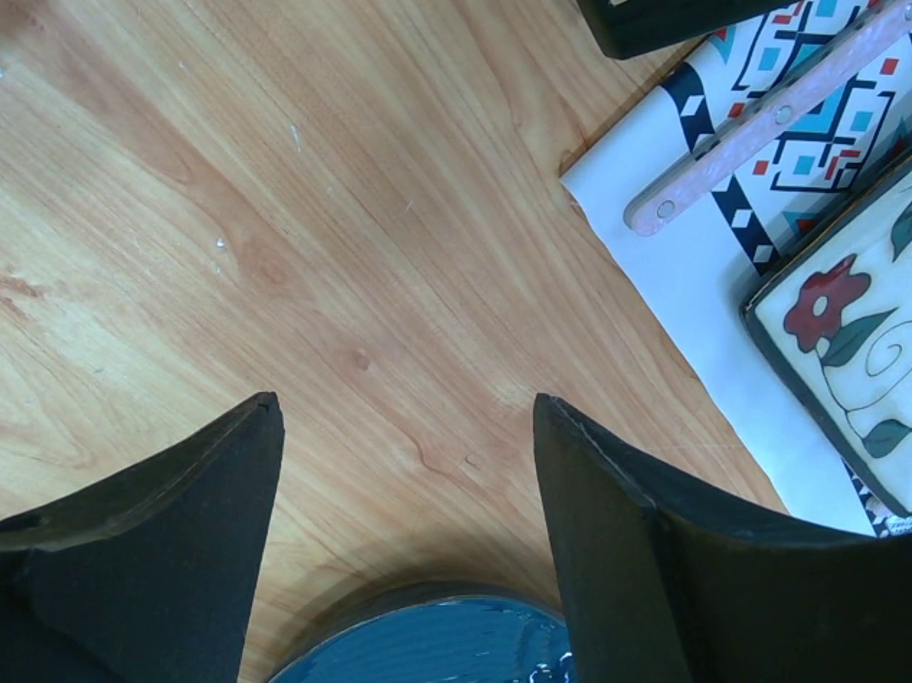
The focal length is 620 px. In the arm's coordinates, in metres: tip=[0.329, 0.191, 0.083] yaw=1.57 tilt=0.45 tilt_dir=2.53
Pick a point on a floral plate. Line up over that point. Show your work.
Floral plate: pixel (889, 319)
Spot straight below the gripper: (340, 293)
Error right in the image ≈ 0.226 m
Error up in the image ≈ -0.035 m
Image right, in the arm's axes = (cos(yaw), sin(yaw)) = (cos(1.57), sin(1.57)) = (0.001, 1.000)
Image up, in the arm's axes = (-sin(yaw), cos(yaw)) = (-1.000, 0.001)
Move = error right * image right + error up * image up = 0.226 * (0.001, 1.000) + (-0.035) * (-1.000, 0.001) = (0.035, 0.226) m
New position = tip + move = (0.329, 0.191) + (0.035, 0.226) = (0.364, 0.417) m
Length of the move = sqrt(0.035^2 + 0.226^2) = 0.229 m
Lined up already (within 0.02 m)? 0.229 >= 0.02, so no
